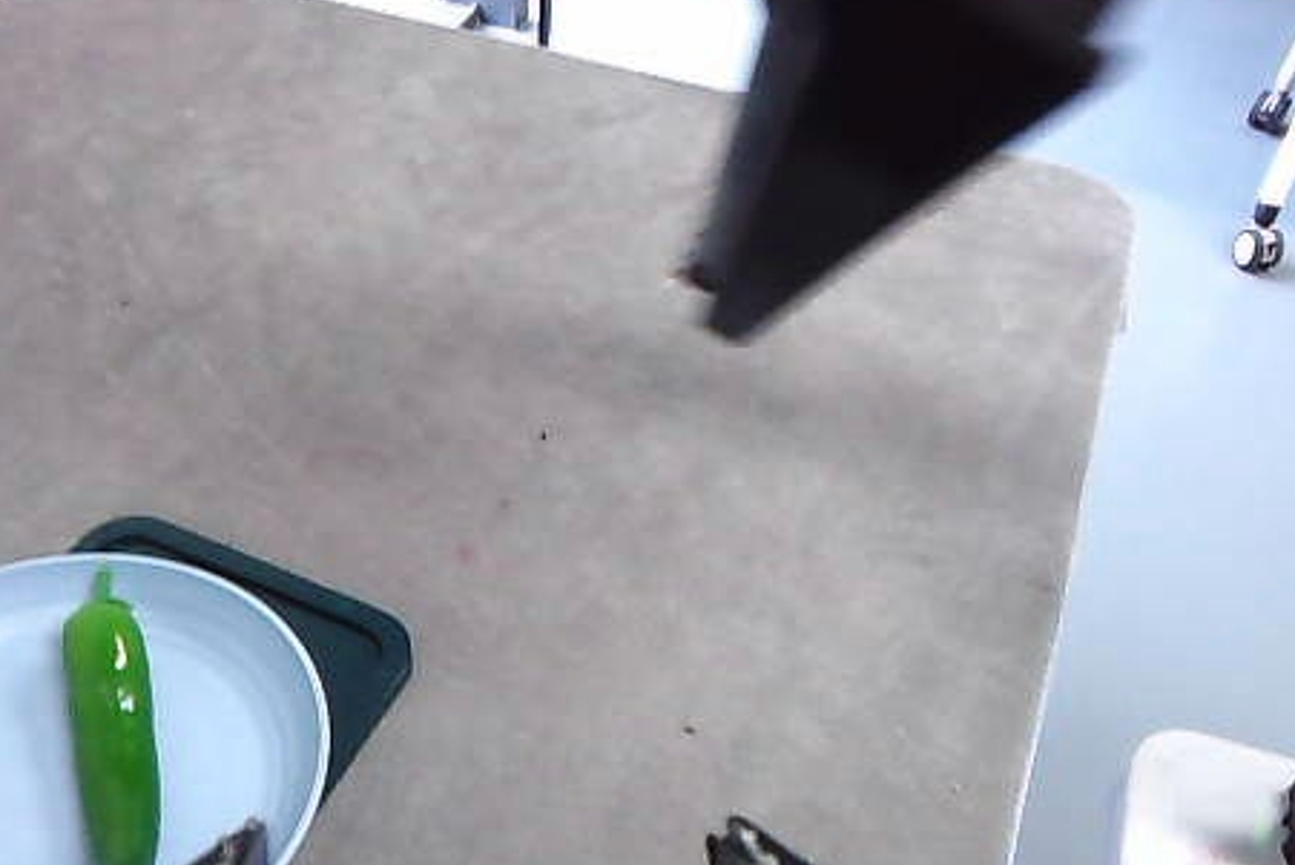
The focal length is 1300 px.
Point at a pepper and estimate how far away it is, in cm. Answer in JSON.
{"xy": [107, 656], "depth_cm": 50.7}
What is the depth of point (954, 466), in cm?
63.3
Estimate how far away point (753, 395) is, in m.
0.67
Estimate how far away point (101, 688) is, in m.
0.50
